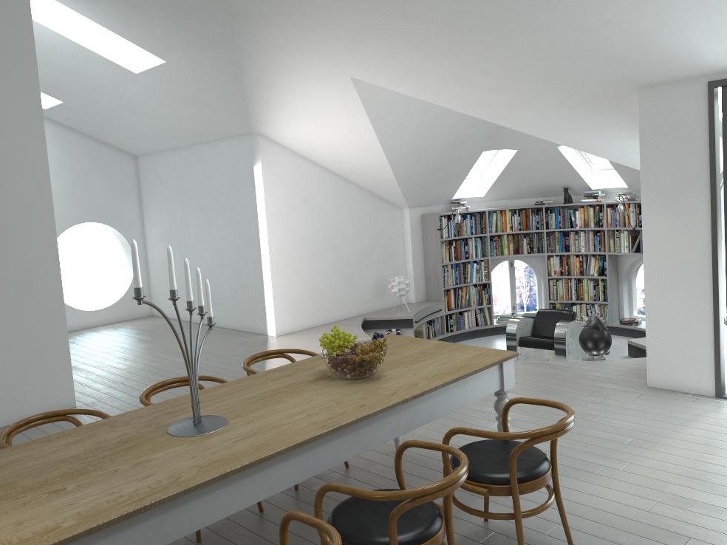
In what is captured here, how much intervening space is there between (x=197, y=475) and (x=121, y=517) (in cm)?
32

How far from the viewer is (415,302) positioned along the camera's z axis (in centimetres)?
1023

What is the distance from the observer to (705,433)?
175 inches

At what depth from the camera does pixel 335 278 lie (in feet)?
30.2

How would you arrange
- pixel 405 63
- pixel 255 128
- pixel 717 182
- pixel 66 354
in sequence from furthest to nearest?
pixel 255 128 > pixel 66 354 > pixel 405 63 > pixel 717 182

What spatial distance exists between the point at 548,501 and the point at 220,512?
149cm

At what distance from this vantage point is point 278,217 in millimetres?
8455

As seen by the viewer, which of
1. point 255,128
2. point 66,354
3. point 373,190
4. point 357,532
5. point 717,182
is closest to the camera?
point 357,532

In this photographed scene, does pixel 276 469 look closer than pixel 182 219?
Yes

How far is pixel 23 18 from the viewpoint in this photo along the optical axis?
5598 mm

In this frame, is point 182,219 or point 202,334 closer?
point 202,334

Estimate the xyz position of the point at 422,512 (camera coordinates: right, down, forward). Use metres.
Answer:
(0.23, 0.96, 2.64)

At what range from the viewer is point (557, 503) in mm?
3135

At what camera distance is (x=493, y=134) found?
899 cm

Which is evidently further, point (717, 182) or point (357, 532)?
point (717, 182)

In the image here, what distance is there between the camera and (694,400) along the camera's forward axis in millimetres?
5077

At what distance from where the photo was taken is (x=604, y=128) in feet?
19.7

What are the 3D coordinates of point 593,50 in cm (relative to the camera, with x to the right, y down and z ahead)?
(171, -165, 483)

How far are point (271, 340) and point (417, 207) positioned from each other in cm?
331

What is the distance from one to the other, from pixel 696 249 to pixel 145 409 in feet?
13.7

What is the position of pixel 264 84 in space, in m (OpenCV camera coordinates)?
(-1.03, -1.95, 6.71)

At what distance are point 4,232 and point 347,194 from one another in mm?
4742

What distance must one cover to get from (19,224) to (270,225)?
10.7 feet
